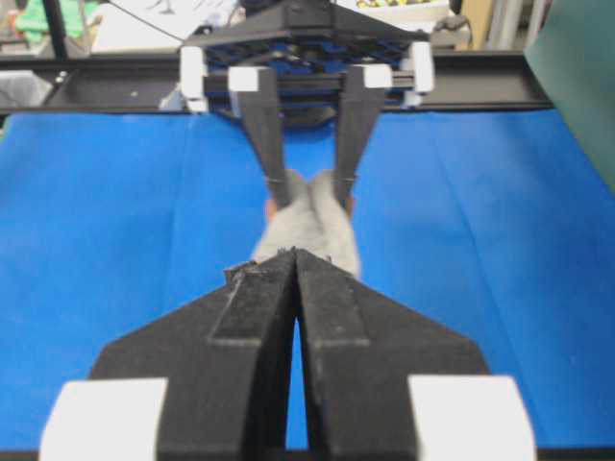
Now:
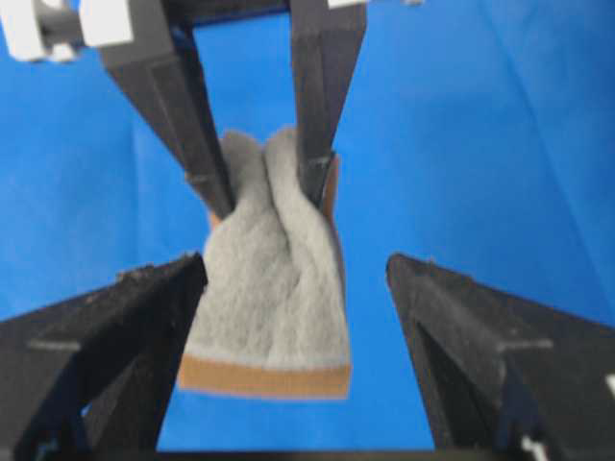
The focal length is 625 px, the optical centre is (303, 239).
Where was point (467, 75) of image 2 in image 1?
[426, 210]
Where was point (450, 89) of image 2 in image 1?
[413, 217]
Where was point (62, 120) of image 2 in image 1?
[116, 200]
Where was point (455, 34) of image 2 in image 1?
[420, 185]
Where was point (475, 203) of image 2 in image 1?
[425, 287]
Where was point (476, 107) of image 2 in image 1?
[431, 229]
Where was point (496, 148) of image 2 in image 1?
[444, 256]
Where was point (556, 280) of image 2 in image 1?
[482, 342]
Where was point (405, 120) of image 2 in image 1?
[378, 231]
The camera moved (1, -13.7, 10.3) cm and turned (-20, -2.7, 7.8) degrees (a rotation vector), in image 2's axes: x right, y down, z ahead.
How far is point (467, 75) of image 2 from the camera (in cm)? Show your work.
Match in image 1: (426, 210)
Lens distortion: small
With the camera's turn undone = (426, 210) rotated by (20, 2.7, -7.8) degrees = (448, -44)
Parallax in y = -44 - 75 = -119 px
Pixels from centre = -44 - 239 = -283 px
Depth = (focal length × move down - pixels from centre × move ahead) / parallax = (625 × (-13.7) - (-283) × 10.3) / (-119) = (-8562.5 - (-2914.9)) / (-119) = -5647.6 / (-119) = 47.5 cm
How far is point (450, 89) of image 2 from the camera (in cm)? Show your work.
Match in image 1: (413, 217)
Lens distortion: small
With the camera's turn undone = (413, 217) rotated by (20, 2.7, -7.8) degrees = (434, -33)
Parallax in y = -33 - 89 = -122 px
Pixels from centre = -33 - 239 = -272 px
Depth = (focal length × move down - pixels from centre × move ahead) / parallax = (625 × (-13.7) - (-272) × 10.3) / (-122) = (-8562.5 - (-2801.6)) / (-122) = -5760.9 / (-122) = 47.2 cm
